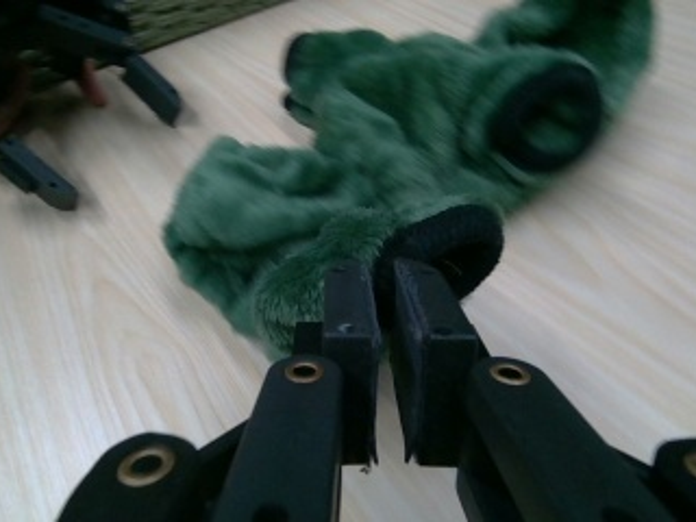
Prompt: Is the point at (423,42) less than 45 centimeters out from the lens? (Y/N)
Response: Y

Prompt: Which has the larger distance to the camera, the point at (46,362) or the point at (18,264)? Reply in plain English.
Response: Out of the point at (46,362) and the point at (18,264), the one further from the camera is the point at (18,264).

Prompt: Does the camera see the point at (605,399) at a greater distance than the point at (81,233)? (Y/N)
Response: N

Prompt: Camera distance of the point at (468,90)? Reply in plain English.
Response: The camera is separated from the point at (468,90) by 19.4 centimeters.

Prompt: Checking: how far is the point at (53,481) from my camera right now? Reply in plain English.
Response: The distance between the lens and the point at (53,481) is 16.1 centimeters.

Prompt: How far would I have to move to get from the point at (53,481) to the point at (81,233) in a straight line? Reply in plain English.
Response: The Euclidean distance from the point at (53,481) to the point at (81,233) measures 12.3 centimeters.

